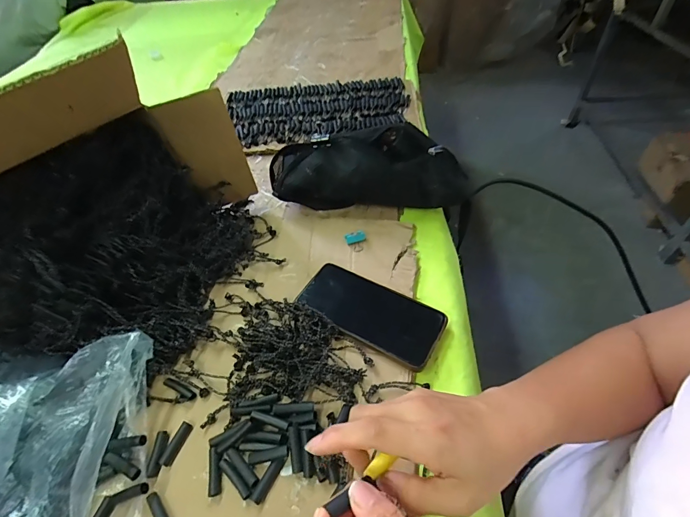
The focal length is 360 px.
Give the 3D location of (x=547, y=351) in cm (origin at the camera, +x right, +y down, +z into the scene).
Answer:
(67.2, 30.9, 117.7)

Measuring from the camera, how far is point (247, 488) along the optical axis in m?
0.294

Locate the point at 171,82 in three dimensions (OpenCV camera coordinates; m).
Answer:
(-0.484, -0.492, 0.992)

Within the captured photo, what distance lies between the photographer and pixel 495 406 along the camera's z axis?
0.244 meters

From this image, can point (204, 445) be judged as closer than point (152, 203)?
Yes

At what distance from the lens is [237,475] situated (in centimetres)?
30.1

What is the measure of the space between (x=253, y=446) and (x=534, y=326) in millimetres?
1195

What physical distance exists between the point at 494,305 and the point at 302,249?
103.3cm

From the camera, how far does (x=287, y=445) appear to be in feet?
1.011

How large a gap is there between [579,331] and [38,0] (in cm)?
226.9

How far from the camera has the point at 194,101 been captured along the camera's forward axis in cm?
42.5

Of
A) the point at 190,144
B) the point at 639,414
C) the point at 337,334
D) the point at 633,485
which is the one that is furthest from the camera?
the point at 190,144

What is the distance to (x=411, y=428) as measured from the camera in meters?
0.214

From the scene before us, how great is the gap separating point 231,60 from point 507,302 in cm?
120.5

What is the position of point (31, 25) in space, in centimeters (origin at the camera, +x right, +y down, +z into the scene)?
(-115.0, -85.3, 130.3)

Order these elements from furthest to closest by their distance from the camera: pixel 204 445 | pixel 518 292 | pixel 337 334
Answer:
pixel 518 292, pixel 337 334, pixel 204 445

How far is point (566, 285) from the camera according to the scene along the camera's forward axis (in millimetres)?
1333

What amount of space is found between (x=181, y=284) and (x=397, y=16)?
1.128 meters

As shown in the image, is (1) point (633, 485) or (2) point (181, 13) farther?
(2) point (181, 13)

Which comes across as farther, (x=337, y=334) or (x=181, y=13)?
(x=181, y=13)

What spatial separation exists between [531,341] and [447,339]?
3.221ft

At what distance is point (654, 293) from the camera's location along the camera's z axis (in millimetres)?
1576

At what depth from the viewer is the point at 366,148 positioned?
48.2 cm
